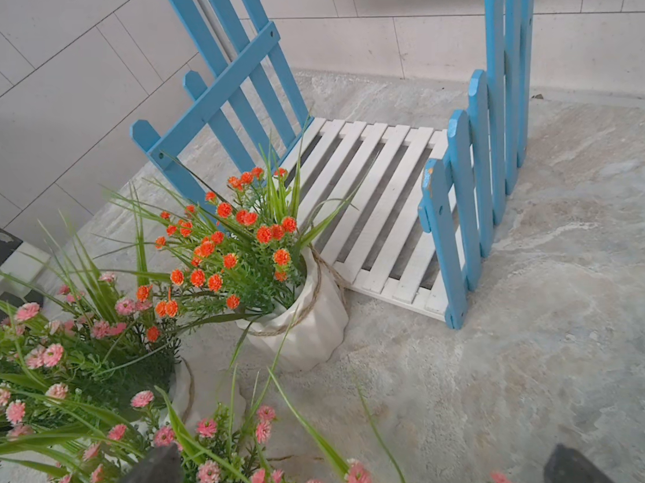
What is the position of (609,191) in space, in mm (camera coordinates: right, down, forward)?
(273, -44, 340)

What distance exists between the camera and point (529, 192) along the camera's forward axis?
37.3cm

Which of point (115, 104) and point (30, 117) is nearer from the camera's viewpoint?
point (30, 117)

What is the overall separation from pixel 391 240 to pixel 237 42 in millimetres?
259

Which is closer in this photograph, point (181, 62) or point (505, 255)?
point (505, 255)

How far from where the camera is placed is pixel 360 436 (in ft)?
1.017

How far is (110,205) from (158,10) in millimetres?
347

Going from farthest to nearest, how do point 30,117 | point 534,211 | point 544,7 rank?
point 30,117
point 544,7
point 534,211

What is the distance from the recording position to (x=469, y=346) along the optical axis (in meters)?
0.313

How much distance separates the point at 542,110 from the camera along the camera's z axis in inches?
16.85

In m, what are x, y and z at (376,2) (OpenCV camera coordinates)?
(0.076, -0.304, 0.523)

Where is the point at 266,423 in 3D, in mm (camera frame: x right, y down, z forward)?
(-28, 91, 213)

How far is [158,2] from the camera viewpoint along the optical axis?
0.736 m

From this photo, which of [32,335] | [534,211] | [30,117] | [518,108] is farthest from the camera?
[30,117]

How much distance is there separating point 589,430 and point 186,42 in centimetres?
85.0

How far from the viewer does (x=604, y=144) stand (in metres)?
0.370

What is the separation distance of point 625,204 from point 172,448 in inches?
15.56

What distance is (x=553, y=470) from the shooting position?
0.085m

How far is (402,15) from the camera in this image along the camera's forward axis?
1.683ft

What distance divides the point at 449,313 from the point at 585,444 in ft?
0.404

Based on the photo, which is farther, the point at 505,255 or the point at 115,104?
the point at 115,104

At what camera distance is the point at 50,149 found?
690mm

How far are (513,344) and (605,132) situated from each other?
24.7cm
